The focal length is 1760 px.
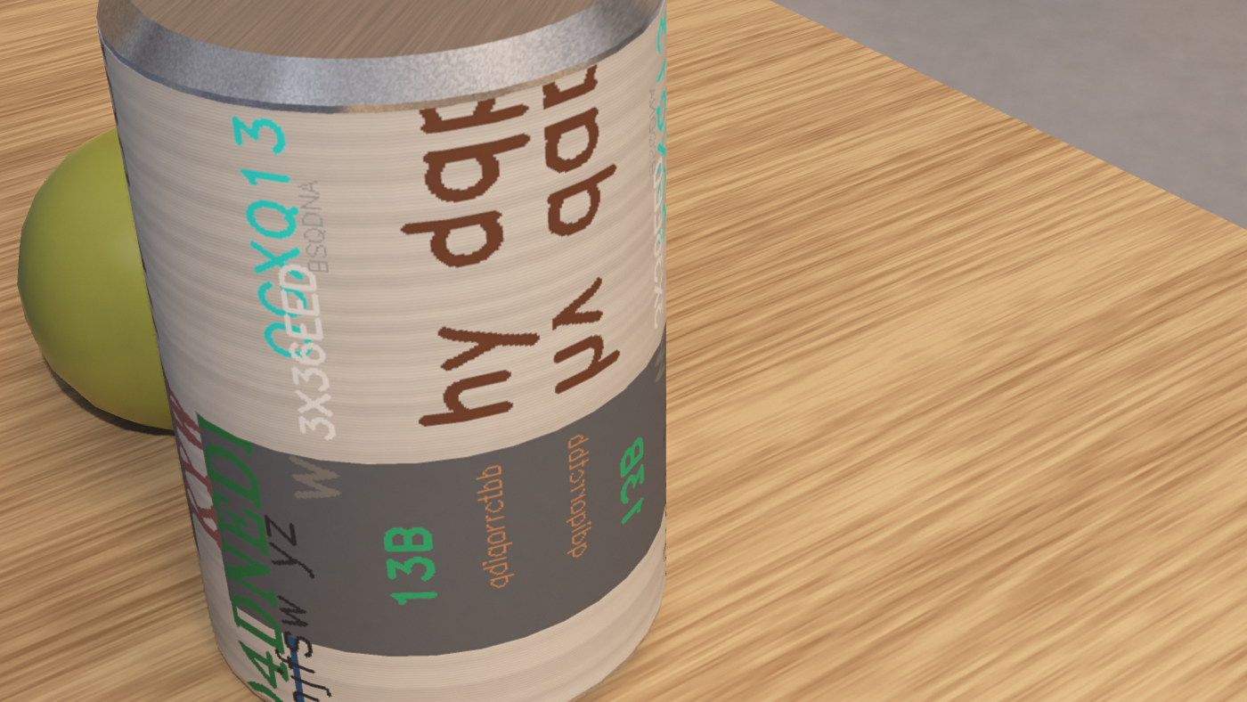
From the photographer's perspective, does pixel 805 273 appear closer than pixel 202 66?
No

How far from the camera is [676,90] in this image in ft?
1.479

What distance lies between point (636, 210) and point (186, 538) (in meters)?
0.117

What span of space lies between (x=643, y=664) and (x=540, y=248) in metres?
0.085

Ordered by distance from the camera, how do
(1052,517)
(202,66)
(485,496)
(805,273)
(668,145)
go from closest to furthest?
(202,66), (485,496), (1052,517), (805,273), (668,145)

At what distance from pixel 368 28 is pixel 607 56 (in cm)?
2.9

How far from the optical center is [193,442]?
24.5cm

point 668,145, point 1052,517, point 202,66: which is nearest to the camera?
point 202,66

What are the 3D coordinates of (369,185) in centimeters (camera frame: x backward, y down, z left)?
(-20.7, -1.9, 3.0)

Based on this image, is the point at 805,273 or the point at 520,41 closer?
the point at 520,41

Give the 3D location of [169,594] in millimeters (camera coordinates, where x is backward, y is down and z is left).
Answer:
(-291, 40, 75)

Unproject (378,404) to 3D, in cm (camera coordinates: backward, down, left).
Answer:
(-22.4, 0.7, 3.1)

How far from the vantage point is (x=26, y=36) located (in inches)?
19.09

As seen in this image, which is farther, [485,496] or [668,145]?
[668,145]

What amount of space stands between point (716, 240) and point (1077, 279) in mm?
77

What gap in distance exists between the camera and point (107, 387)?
1.004 feet

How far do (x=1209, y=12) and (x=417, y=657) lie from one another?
211.2 centimetres

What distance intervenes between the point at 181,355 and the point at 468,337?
0.043 metres

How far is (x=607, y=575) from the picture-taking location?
0.256 m

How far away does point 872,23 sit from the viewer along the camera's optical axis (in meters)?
2.153

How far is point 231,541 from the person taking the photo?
249 mm

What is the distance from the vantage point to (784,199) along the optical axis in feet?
1.318

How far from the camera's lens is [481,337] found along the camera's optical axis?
221 millimetres
